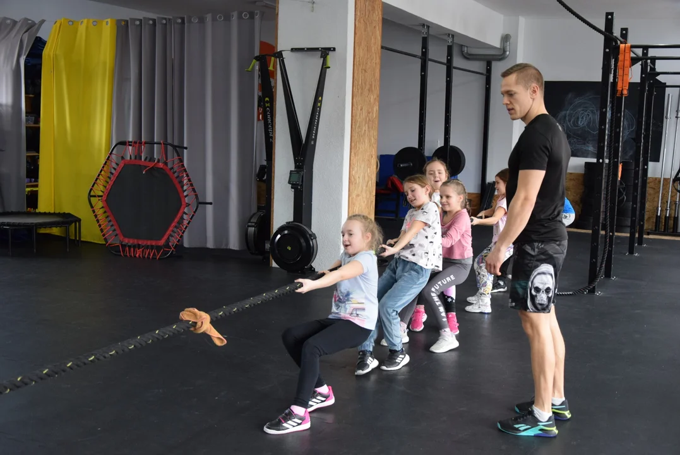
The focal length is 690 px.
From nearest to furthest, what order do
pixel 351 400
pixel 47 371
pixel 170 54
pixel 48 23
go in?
pixel 47 371 → pixel 351 400 → pixel 170 54 → pixel 48 23

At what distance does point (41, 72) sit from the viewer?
7.34 meters

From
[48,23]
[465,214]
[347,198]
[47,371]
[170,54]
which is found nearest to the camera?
[47,371]

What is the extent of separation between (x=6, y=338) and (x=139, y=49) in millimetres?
3992

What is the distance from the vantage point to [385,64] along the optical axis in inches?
419

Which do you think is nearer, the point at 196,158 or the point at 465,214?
the point at 465,214

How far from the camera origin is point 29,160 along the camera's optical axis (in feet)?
25.5

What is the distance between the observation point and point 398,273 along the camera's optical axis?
3.57 metres

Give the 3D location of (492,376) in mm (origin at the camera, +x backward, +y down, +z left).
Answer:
(-3391, 734, -754)

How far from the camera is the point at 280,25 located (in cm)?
583

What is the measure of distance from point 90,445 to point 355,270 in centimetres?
119

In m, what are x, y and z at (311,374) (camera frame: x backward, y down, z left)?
(-2.71, 0.58, 0.11)

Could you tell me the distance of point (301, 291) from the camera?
2.60 meters

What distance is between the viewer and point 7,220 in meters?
6.53

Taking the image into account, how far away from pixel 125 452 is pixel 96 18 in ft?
24.3

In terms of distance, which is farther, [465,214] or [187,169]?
[187,169]

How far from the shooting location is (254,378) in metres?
3.26

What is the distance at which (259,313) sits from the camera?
4.46 m

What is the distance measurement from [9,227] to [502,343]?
4765 millimetres

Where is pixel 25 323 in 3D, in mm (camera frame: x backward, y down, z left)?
(-4133, 576, 1892)

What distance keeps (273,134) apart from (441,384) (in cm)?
339

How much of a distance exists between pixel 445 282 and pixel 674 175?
22.2ft

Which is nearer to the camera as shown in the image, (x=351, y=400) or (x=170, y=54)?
(x=351, y=400)
